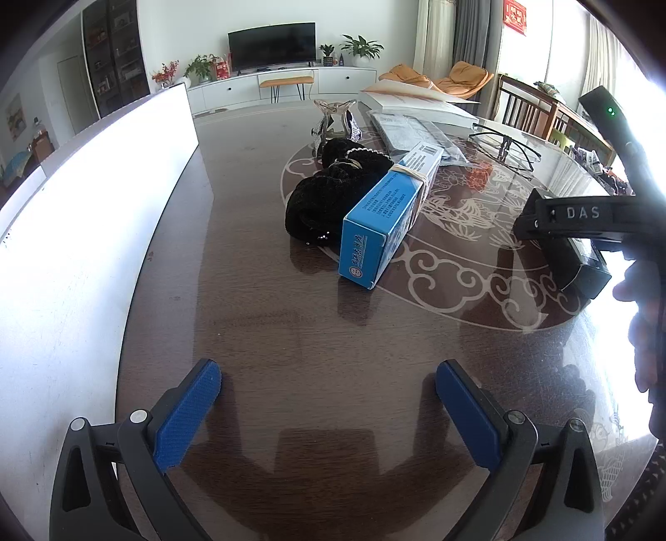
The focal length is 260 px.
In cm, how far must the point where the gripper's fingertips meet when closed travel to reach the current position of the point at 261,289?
5.2

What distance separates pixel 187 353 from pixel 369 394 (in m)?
0.10

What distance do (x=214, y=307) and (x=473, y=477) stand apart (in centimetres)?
16.3

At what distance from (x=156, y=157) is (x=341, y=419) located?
253 millimetres

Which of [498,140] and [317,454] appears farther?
[498,140]

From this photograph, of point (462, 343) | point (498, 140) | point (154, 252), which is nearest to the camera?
point (462, 343)

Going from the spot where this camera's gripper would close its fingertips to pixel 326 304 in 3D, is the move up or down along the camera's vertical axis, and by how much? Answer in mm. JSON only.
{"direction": "up", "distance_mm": 26}

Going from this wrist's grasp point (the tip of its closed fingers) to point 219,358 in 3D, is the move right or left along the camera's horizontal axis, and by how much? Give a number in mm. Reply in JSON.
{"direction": "left", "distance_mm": 54}

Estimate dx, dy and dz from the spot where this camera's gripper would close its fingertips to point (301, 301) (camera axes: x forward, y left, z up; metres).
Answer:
(0.008, 0.013, 0.028)

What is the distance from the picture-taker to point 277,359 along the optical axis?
0.391 feet

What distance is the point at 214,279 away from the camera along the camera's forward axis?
0.487 feet

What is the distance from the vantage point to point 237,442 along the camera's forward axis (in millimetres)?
95

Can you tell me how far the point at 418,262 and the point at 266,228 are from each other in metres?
0.11

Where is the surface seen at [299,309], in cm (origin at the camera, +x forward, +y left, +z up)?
(13.6, 1.4, -1.1)

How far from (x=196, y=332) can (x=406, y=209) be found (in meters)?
0.13

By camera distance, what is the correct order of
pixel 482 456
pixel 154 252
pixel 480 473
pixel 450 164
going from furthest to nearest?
pixel 450 164 → pixel 154 252 → pixel 480 473 → pixel 482 456

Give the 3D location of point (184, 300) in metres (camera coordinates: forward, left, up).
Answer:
(0.139, 0.086, -0.007)

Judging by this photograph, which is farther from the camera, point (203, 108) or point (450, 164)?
point (203, 108)

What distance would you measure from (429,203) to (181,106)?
0.998ft

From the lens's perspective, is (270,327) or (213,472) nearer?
(213,472)

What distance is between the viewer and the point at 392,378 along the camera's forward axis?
11.3 cm

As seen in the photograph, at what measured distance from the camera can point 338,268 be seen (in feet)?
0.46

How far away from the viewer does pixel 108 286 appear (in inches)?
4.45

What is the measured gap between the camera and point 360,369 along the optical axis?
116mm

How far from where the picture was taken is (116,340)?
0.11 meters

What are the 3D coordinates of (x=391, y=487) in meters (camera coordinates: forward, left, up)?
(0.083, -0.028, -0.085)

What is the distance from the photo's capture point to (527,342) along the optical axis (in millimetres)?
119
